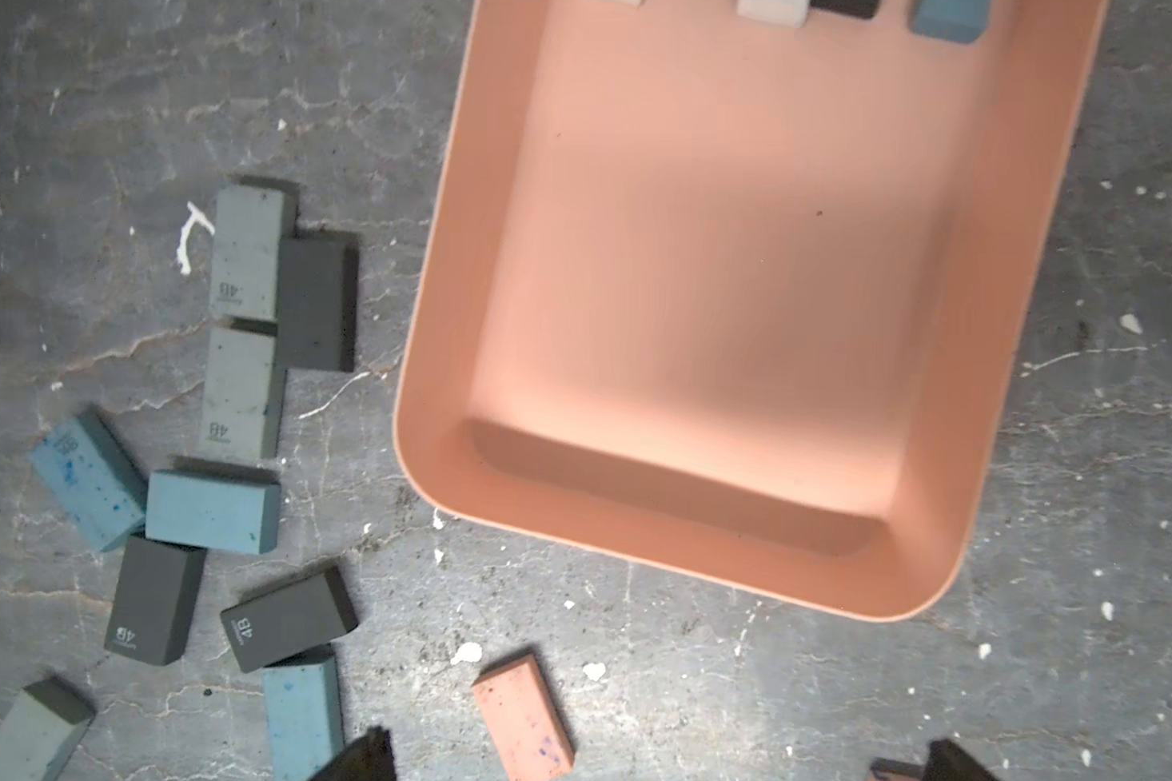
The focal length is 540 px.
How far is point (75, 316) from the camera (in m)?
0.21
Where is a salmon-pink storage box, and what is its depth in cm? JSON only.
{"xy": [722, 267], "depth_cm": 20.7}
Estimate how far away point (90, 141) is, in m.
0.21
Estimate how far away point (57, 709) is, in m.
0.21
